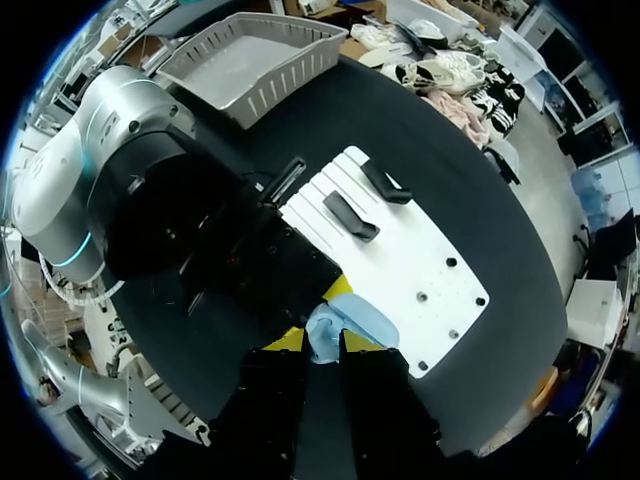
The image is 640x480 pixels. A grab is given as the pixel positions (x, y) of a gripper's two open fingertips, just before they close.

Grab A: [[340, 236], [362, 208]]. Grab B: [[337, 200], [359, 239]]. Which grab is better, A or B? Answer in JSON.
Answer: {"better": "A", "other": "too_narrow"}

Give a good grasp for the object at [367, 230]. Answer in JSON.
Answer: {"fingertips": [[336, 232], [361, 207]]}

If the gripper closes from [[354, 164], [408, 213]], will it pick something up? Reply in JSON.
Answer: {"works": true}

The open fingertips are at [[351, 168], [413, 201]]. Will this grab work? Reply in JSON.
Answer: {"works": true}

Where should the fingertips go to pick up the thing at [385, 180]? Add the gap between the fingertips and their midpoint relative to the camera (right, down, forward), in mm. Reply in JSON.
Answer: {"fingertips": [[371, 197], [394, 176]], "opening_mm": 43, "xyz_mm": [71, -78, 240]}

